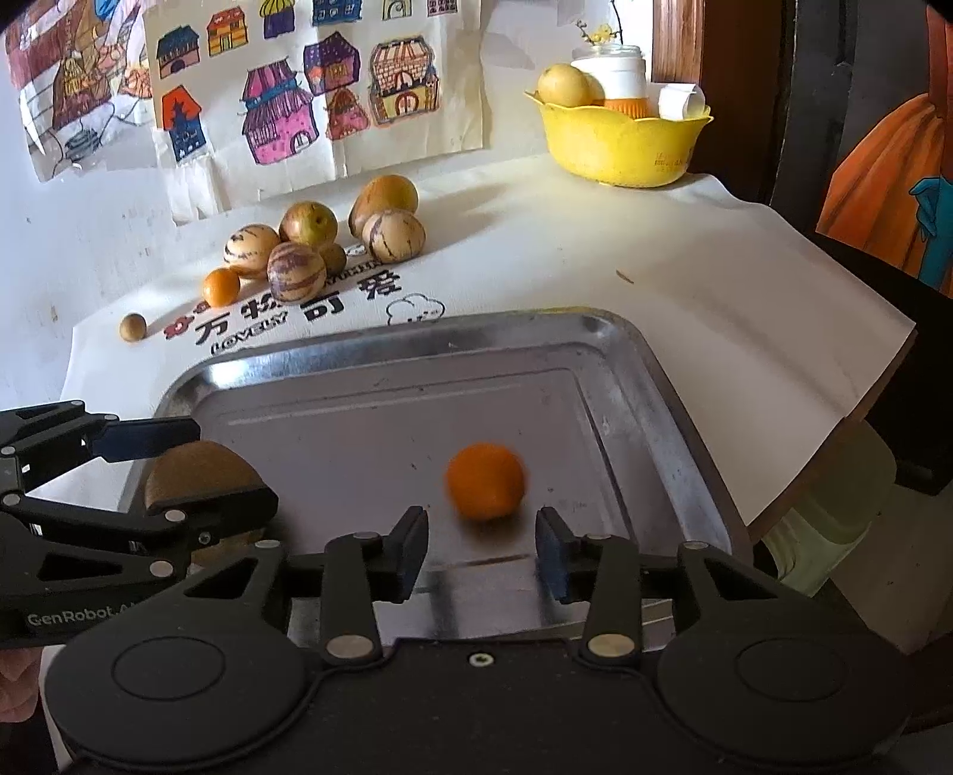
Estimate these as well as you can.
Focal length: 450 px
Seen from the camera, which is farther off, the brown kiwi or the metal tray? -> The more distant is the metal tray.
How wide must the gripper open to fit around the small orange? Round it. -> Just about 3 centimetres.
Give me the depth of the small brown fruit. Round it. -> 30 centimetres, roughly.
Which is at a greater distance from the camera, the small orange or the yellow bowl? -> The yellow bowl is the more distant one.
